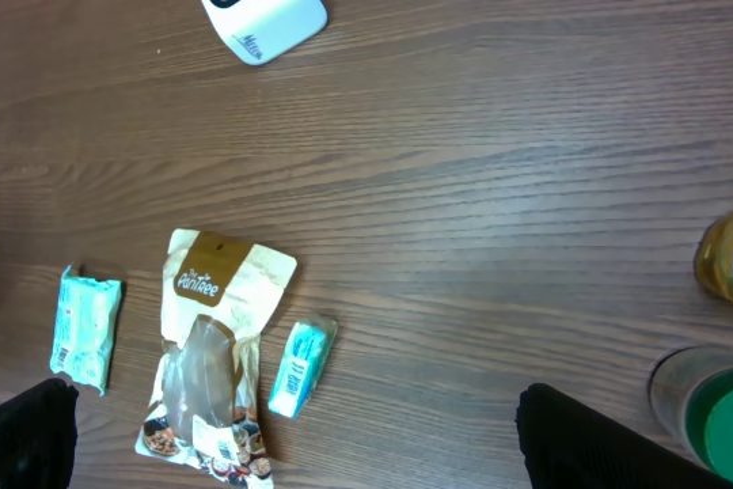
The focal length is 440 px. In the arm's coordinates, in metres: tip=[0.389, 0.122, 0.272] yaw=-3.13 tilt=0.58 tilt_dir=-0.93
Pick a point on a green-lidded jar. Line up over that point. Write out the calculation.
Green-lidded jar: at (699, 378)
Spot straight below the gripper: (434, 296)
Error right in the picture ~ 0.149 m
Error up in the picture ~ -0.036 m
Picture right, in the arm's axes = (cos(yaw), sin(yaw)) = (cos(-3.13), sin(-3.13)) = (-1.000, -0.012)
Picture up, in the arm's axes = (-sin(yaw), cos(yaw)) = (0.012, -1.000)
Move = error right * picture right + error up * picture up = 0.149 * (-1.000, -0.012) + (-0.036) * (0.012, -1.000) = (-0.149, 0.034) m
Target = tip + move = (0.389, 0.122) + (-0.149, 0.034) = (0.240, 0.156) m
Distance to move = sqrt((-0.149)**2 + 0.034**2) = 0.153 m
Already lined up (within 0.02 m)? 0.153 >= 0.02, so no
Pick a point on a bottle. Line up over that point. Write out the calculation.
Bottle: at (721, 257)
Spot straight below the gripper: (434, 296)
Error right in the picture ~ 0.170 m
Error up in the picture ~ 0.032 m
Picture right, in the arm's axes = (cos(yaw), sin(yaw)) = (cos(-3.13), sin(-3.13)) = (-1.000, -0.012)
Picture up, in the arm's axes = (-sin(yaw), cos(yaw)) = (0.012, -1.000)
Move = error right * picture right + error up * picture up = 0.170 * (-1.000, -0.012) + 0.032 * (0.012, -1.000) = (-0.170, -0.034) m
Target = tip + move = (0.389, 0.122) + (-0.170, -0.034) = (0.219, 0.088) m
Distance to move = sqrt((-0.170)**2 + (-0.034)**2) = 0.173 m
Already lined up (within 0.02 m)? 0.173 >= 0.02, so no
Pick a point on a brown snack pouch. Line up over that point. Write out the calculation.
Brown snack pouch: at (226, 277)
Spot straight below the gripper: (434, 296)
Error right in the picture ~ -0.168 m
Error up in the picture ~ 0.013 m
Picture right, in the arm's axes = (cos(yaw), sin(yaw)) = (cos(-3.13), sin(-3.13)) = (-1.000, -0.012)
Picture up, in the arm's axes = (-sin(yaw), cos(yaw)) = (0.012, -1.000)
Move = error right * picture right + error up * picture up = -0.168 * (-1.000, -0.012) + 0.013 * (0.012, -1.000) = (0.168, -0.011) m
Target = tip + move = (0.389, 0.122) + (0.168, -0.011) = (0.557, 0.111) m
Distance to move = sqrt(0.168**2 + (-0.011)**2) = 0.168 m
Already lined up (within 0.02 m)? 0.168 >= 0.02, so no
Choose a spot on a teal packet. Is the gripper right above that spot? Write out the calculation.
Teal packet: at (90, 296)
Spot straight below the gripper: (434, 296)
Error right in the picture ~ -0.346 m
Error up in the picture ~ -0.012 m
Picture right, in the arm's axes = (cos(yaw), sin(yaw)) = (cos(-3.13), sin(-3.13)) = (-1.000, -0.012)
Picture up, in the arm's axes = (-sin(yaw), cos(yaw)) = (0.012, -1.000)
Move = error right * picture right + error up * picture up = -0.346 * (-1.000, -0.012) + (-0.012) * (0.012, -1.000) = (0.346, 0.016) m
Target = tip + move = (0.389, 0.122) + (0.346, 0.016) = (0.735, 0.138) m
Distance to move = sqrt(0.346**2 + 0.016**2) = 0.346 m
Lined up (within 0.02 m)? 0.346 >= 0.02, so no
